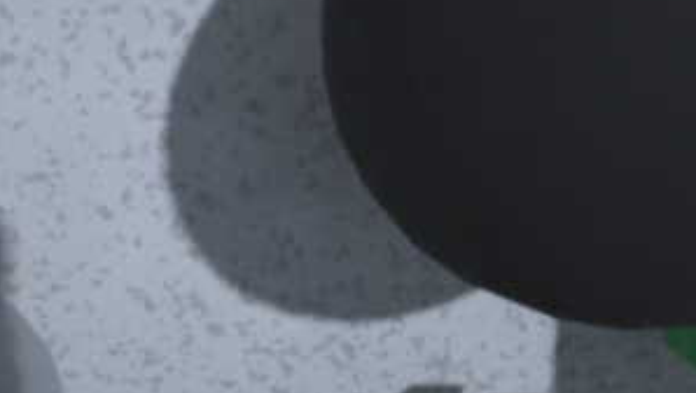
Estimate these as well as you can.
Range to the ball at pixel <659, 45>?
About 5.4 cm from the camera.
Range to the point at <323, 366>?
About 12.8 cm from the camera.
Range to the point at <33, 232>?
About 11.4 cm from the camera.
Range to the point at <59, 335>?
About 11.9 cm from the camera.
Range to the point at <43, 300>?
About 11.7 cm from the camera.
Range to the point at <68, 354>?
About 12.0 cm from the camera.
